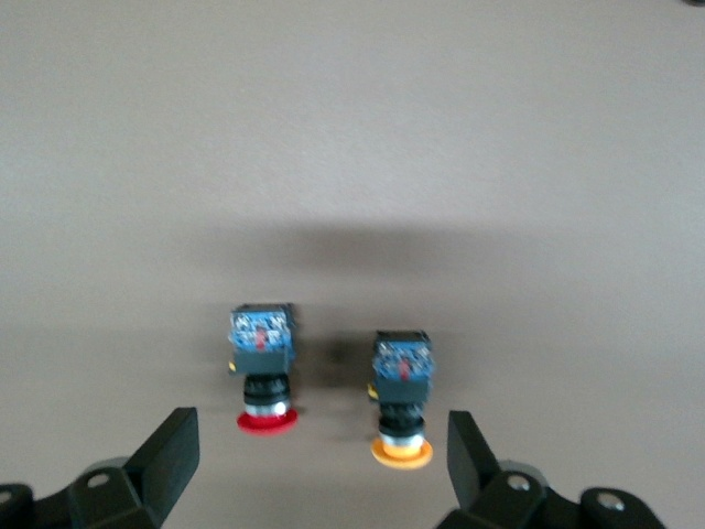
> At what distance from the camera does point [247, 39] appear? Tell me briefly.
Estimated at 25.6 centimetres.
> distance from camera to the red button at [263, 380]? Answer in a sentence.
The depth is 26.2 centimetres.
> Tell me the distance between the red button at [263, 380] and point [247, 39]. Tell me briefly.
Roughly 20.8 centimetres.
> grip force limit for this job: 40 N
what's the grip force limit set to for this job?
the grip force limit is 40 N.
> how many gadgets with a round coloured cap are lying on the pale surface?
two of them
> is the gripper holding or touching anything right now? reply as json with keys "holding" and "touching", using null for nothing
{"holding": null, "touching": null}
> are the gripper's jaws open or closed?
open
